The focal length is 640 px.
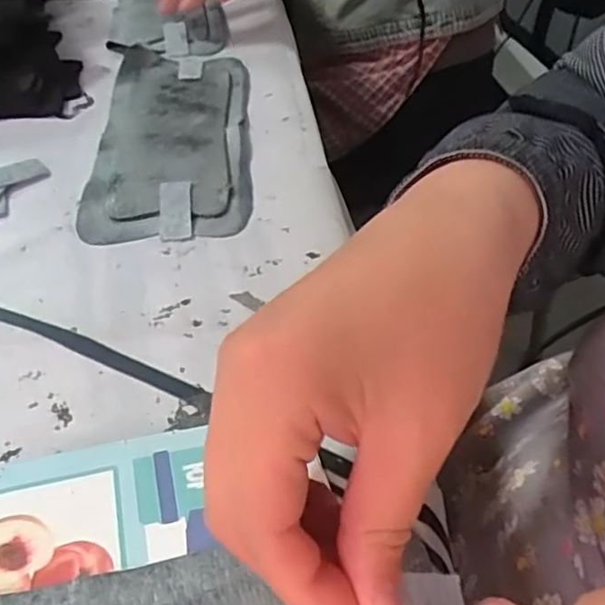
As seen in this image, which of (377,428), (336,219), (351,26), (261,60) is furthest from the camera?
(351,26)

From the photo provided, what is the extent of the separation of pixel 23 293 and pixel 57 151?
0.469 ft

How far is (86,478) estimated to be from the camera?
0.237 meters

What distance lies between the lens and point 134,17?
0.607m

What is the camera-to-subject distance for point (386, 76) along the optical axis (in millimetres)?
916

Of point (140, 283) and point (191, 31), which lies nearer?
point (140, 283)

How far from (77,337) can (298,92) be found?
0.284 m

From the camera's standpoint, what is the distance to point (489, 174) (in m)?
0.212

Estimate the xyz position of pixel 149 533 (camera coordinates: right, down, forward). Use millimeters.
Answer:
(-55, 82, 224)

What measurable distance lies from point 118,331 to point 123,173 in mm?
133

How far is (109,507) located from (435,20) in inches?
32.41

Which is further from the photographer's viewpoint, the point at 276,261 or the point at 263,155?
the point at 263,155

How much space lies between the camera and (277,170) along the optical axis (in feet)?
1.347

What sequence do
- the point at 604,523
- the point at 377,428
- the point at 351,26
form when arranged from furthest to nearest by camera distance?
1. the point at 351,26
2. the point at 604,523
3. the point at 377,428

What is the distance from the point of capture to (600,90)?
0.324m

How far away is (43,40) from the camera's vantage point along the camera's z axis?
497mm

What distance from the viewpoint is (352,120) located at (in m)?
0.940

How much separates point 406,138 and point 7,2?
2.219 feet

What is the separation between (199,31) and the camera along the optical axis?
0.571m

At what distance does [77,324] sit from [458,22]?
762 millimetres

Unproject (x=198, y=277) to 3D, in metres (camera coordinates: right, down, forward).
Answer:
(-0.054, -0.013, 0.331)

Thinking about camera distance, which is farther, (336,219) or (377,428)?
(336,219)

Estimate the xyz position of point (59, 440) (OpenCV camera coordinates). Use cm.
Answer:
(-10.0, 5.7, 25.7)
